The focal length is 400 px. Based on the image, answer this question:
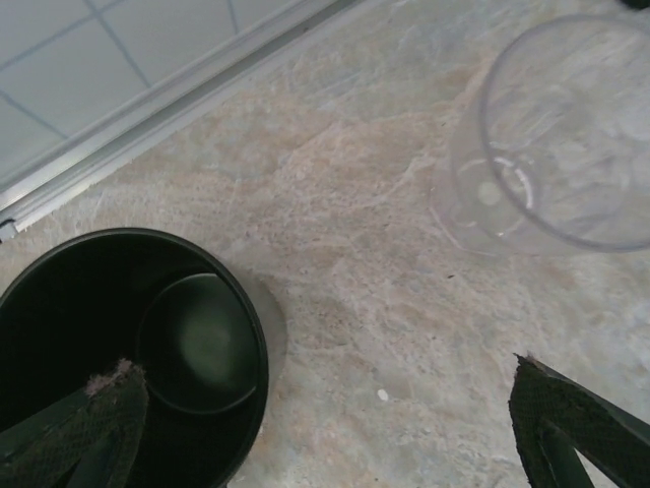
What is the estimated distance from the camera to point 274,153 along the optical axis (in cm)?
22.0

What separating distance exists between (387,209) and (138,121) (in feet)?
0.497

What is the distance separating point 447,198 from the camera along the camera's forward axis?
0.719 feet

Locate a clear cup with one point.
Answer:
(569, 142)

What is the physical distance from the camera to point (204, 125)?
0.222 meters

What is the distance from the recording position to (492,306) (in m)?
0.211

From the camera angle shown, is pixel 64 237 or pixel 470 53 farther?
pixel 470 53

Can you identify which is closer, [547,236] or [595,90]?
[547,236]

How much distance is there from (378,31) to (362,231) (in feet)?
0.397

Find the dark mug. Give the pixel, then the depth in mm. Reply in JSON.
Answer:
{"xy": [132, 336], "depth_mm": 194}

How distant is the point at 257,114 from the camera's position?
0.733 ft

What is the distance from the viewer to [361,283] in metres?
0.211

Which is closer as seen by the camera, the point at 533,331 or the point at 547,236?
the point at 547,236

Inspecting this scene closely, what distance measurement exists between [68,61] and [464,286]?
0.241 m

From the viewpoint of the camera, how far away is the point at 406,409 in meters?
0.202

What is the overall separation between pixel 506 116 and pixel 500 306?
102mm

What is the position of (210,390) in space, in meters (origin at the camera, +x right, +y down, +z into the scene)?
(-0.056, 0.072, 0.198)

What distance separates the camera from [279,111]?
224 mm

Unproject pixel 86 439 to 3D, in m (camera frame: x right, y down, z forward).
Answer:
(-0.044, 0.036, 0.072)
